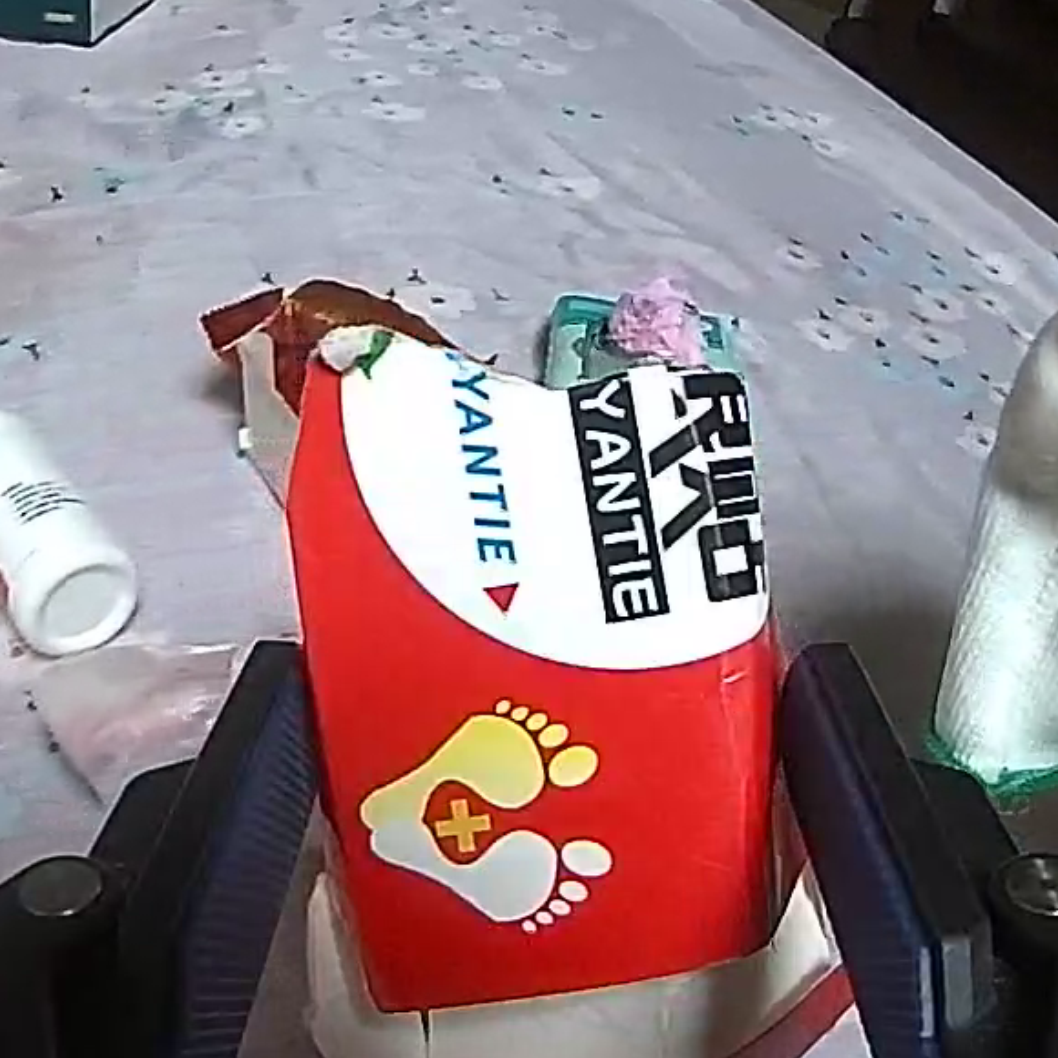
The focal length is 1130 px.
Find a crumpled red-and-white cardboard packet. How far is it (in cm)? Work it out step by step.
Location: (548, 659)
Edges: (315, 745), (776, 723)
Size in pixels = √((776 - 315)² + (745 - 723)²) = 462 px
True size ≈ 4.6 cm
Distance = focal length × true size / size in pixels = 1130 × 4.6 / 462 = 11.3 cm
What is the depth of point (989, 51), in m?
2.940
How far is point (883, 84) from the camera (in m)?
3.077
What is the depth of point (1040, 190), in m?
2.471
